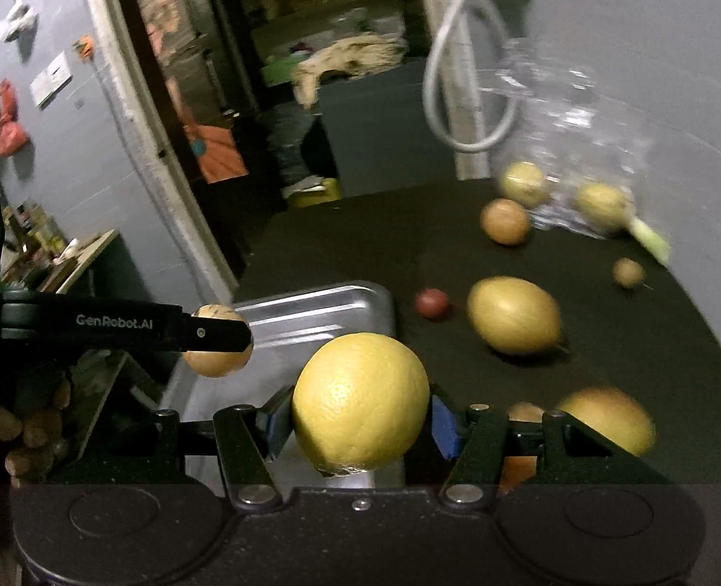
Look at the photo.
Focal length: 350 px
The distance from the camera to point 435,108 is 53.0 centimetres.
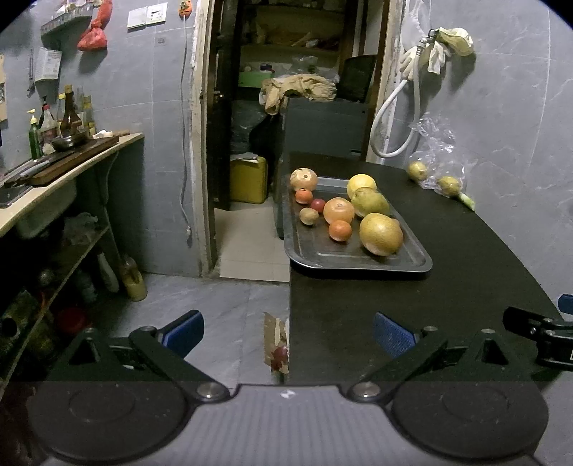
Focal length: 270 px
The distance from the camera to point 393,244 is 32.6 centimetres.
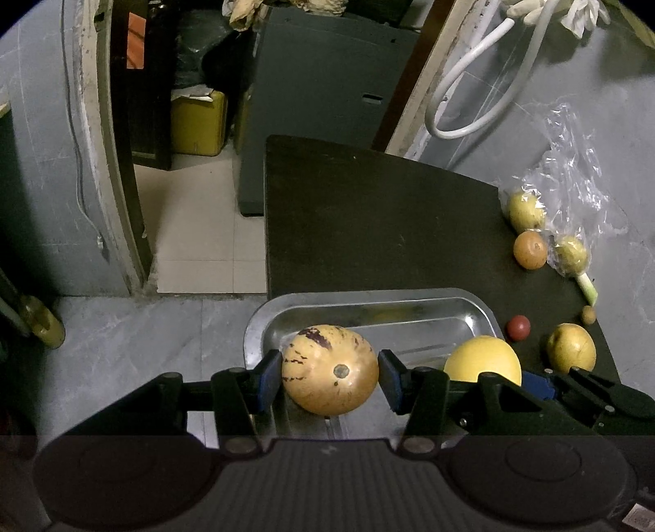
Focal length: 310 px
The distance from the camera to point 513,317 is 24.8 centimetres.
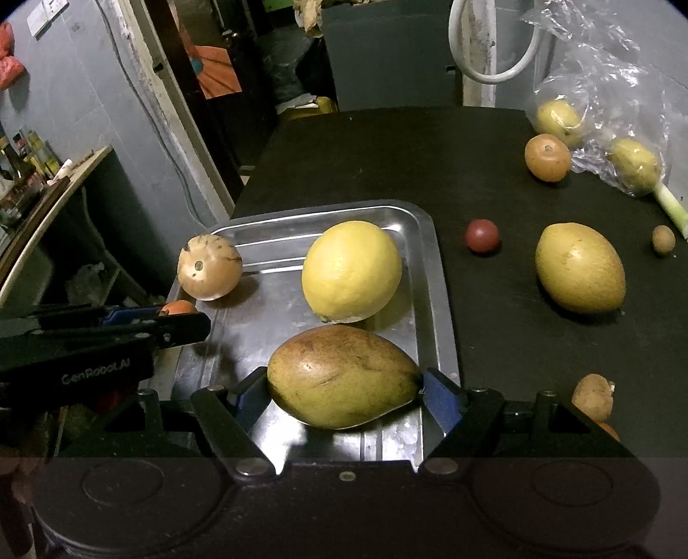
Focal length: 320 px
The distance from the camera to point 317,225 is 25.3 centimetres.
